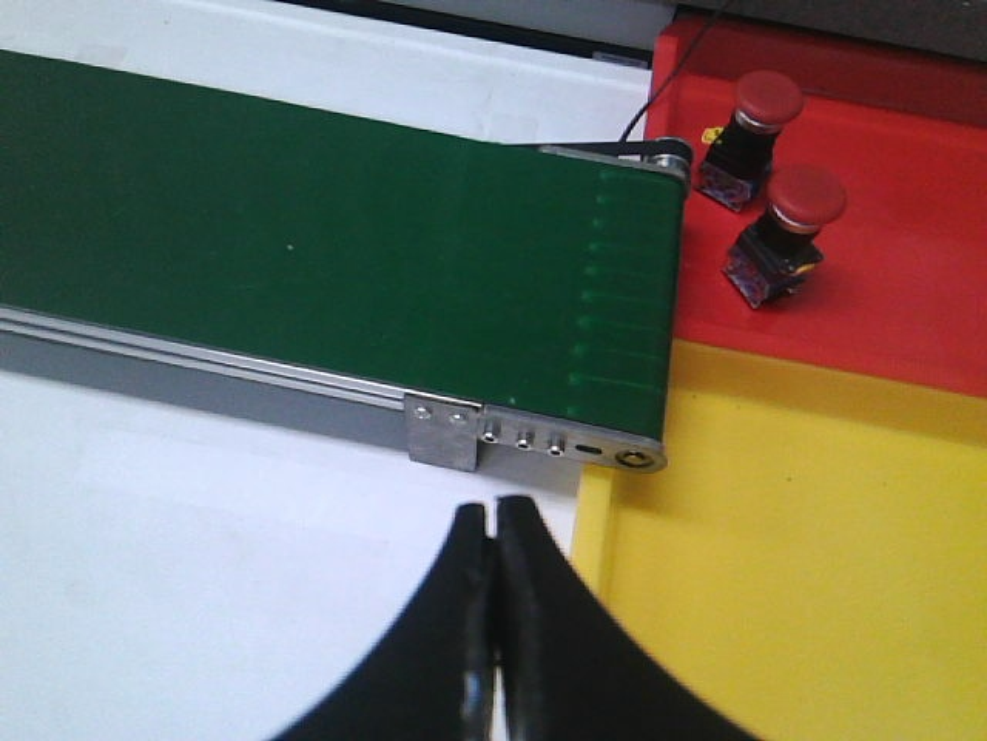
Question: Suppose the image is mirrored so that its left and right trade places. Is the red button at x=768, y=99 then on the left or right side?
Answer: Left

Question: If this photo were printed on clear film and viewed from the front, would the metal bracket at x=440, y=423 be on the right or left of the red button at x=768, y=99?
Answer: Left

